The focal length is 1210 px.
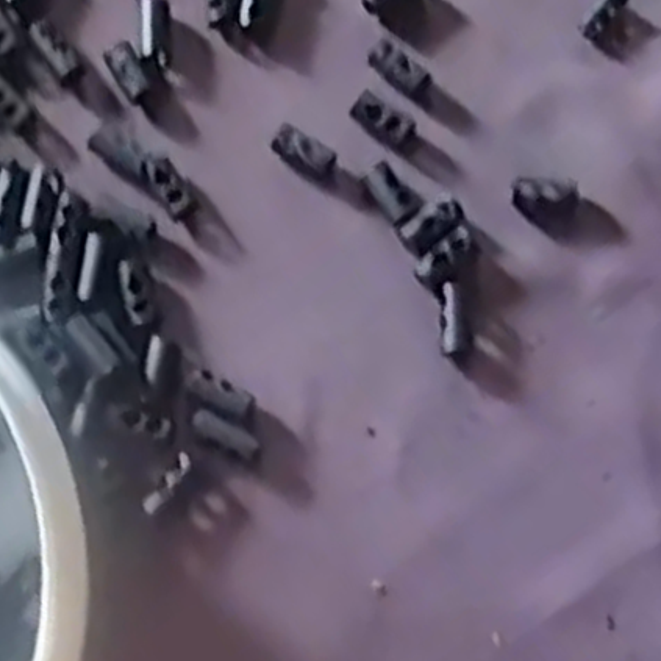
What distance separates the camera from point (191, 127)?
0.35m

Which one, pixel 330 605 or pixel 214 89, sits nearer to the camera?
pixel 330 605

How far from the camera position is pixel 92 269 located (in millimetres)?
330

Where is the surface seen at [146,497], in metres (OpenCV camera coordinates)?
(-0.048, 0.044, 0.314)

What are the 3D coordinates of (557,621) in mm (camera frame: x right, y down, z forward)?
(59, 76, 314)

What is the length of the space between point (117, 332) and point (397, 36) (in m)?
0.12

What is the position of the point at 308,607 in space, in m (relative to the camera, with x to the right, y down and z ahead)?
(-0.006, 0.072, 0.313)

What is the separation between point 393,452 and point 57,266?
10.5 cm

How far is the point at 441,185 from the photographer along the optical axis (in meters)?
0.34

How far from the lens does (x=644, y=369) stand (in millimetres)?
330

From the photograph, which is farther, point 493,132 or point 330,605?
point 493,132

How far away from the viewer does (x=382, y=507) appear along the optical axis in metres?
0.32

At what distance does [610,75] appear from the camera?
0.35m

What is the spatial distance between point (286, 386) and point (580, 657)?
4.13 inches

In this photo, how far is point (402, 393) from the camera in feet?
1.08

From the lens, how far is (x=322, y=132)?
1.136ft

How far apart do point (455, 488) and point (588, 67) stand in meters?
0.13

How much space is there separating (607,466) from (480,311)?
0.05 metres

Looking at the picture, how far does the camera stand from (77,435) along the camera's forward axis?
1.047 feet

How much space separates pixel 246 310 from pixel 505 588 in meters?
0.10
